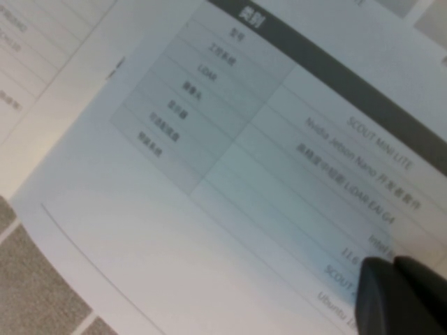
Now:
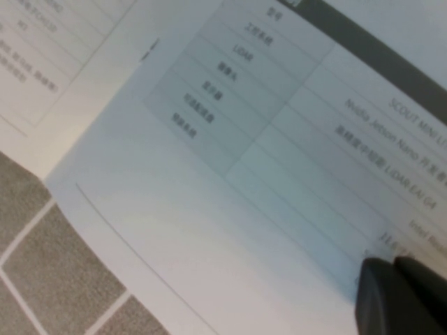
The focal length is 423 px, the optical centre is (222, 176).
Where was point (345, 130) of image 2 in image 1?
[306, 148]
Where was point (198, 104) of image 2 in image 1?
[163, 123]
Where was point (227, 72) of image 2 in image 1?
[192, 91]
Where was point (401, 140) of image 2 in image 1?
[359, 157]
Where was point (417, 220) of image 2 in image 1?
[376, 235]
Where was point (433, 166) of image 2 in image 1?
[391, 182]
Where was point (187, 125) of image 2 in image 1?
[153, 144]
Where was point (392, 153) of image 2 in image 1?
[351, 170]
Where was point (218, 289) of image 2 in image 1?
[184, 307]
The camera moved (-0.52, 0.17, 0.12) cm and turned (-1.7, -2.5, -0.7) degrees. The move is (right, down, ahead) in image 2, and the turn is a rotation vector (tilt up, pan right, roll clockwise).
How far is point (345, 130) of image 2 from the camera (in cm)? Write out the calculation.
In image 1: (306, 148)
Lens distortion: small
With the camera's turn undone = (306, 148) rotated by (1.7, 2.5, 0.7) degrees = (326, 136)
Shift in x = 326 - 345 = -19 px
Pixels from centre = 326 - 222 = 104 px
Depth = (focal length · move right - pixels from centre · move ahead) / shift = (423 · (-0.52) - 104 · 0.12) / (-19) = (-219.96 - 12.48) / (-19) = -232.44 / (-19) = 12.2 cm
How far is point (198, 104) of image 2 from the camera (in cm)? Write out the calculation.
In image 1: (163, 123)
Lens distortion: small
With the camera's turn undone = (163, 123) rotated by (1.7, 2.5, 0.7) degrees = (182, 110)
Shift in x = 182 - 198 = -16 px
Pixels from centre = 182 - 222 = -40 px
Depth = (focal length · move right - pixels from centre · move ahead) / shift = (423 · (-0.52) - (-40) · 0.12) / (-16) = (-219.96 - (-4.8)) / (-16) = -215.16 / (-16) = 13.4 cm
